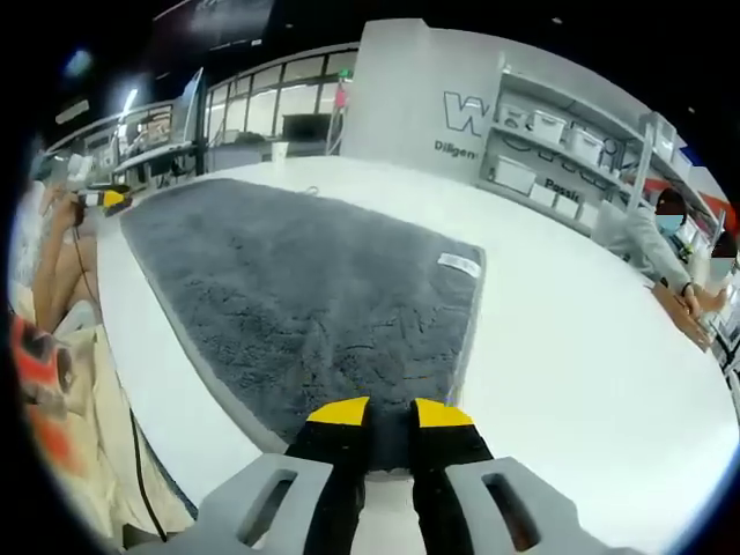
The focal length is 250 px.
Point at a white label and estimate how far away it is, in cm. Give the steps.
Pixel: (459, 264)
Endpoints: (439, 255), (480, 272)
Apparent span = sqrt((480 - 439)^2 + (272 - 255)^2) = 44 px
Physical span ≈ 5.3 cm
Distance = focal length * physical span / apparent span = 250 * 5.3 / 44 = 30.1 cm
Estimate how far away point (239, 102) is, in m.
3.248
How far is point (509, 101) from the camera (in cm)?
168.4
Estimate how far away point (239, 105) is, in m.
3.287
